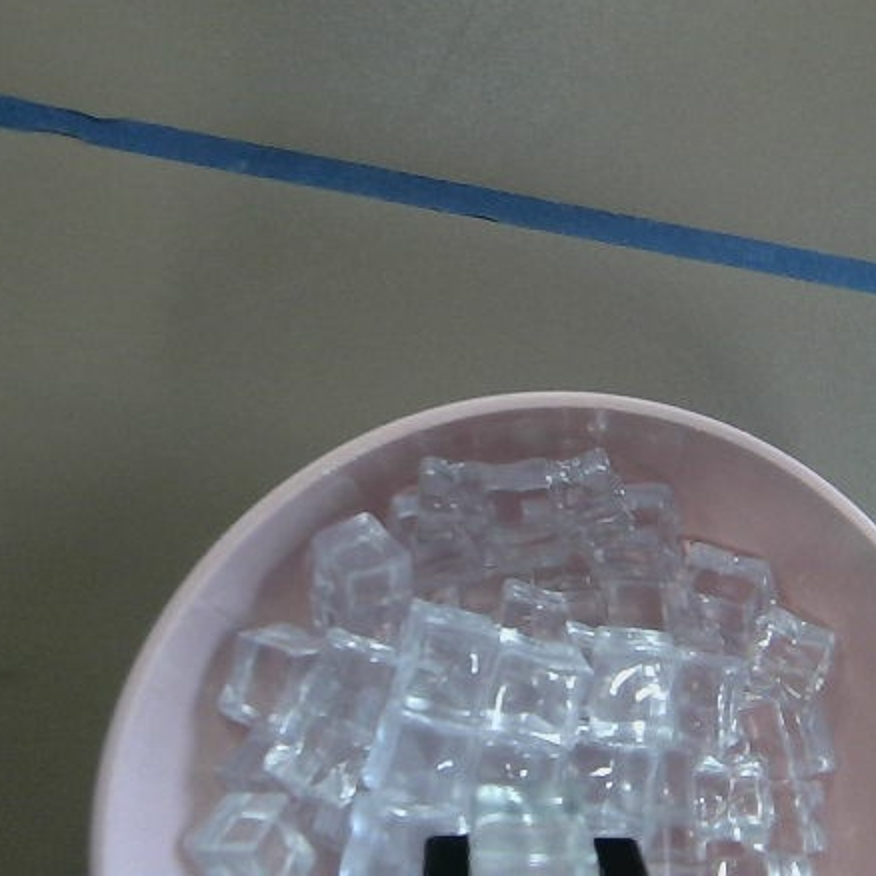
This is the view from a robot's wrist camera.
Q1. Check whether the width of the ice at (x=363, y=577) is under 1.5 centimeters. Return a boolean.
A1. false

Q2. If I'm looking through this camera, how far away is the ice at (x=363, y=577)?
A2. Around 0.252 meters.

